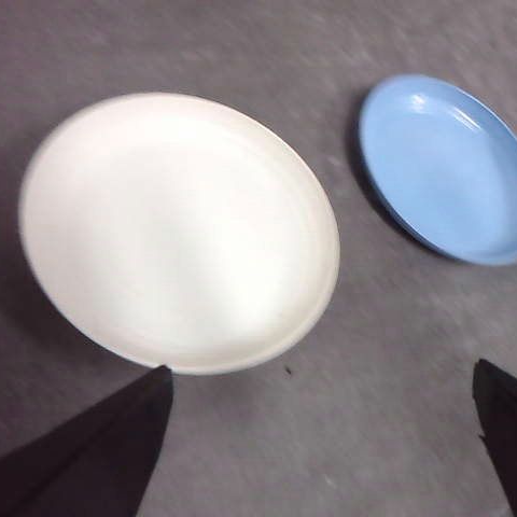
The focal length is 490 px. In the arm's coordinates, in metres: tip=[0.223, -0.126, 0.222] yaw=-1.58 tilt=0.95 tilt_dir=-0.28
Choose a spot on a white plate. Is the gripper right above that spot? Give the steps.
White plate: pixel (179, 231)
Going straight down, the gripper lands at: (202, 480)
Error right in the picture ≈ -0.038 m
Error up in the picture ≈ 0.155 m
Picture right, in the arm's axes = (cos(yaw), sin(yaw)) = (cos(-1.58), sin(-1.58)) = (-0.009, -1.000)
Picture up, in the arm's axes = (-sin(yaw), cos(yaw)) = (1.000, -0.009)
Move = error right · picture right + error up · picture up = -0.038 · (-0.009, -1.000) + 0.155 · (1.000, -0.009) = (0.155, 0.037) m
Goal = tip + move = (0.223, -0.126) + (0.155, 0.037) = (0.378, -0.089) m
Distance to move = √(0.155² + 0.037²) = 0.159 m
Lined up (within 0.02 m)? 0.159 ≥ 0.02, so no
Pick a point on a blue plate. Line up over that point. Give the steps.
Blue plate: pixel (453, 175)
Going straight down, the gripper lands at: (202, 480)
Error right in the picture ≈ 0.207 m
Error up in the picture ≈ 0.284 m
Picture right, in the arm's axes = (cos(yaw), sin(yaw)) = (cos(-1.58), sin(-1.58)) = (-0.009, -1.000)
Picture up, in the arm's axes = (-sin(yaw), cos(yaw)) = (1.000, -0.009)
Move = error right · picture right + error up · picture up = 0.207 · (-0.009, -1.000) + 0.284 · (1.000, -0.009) = (0.282, -0.210) m
Goal = tip + move = (0.223, -0.126) + (0.282, -0.210) = (0.505, -0.336) m
Distance to move = √(0.282² + (-0.210)²) = 0.352 m
Lined up before moving (within 0.02 m)? 0.352 ≥ 0.02, so no
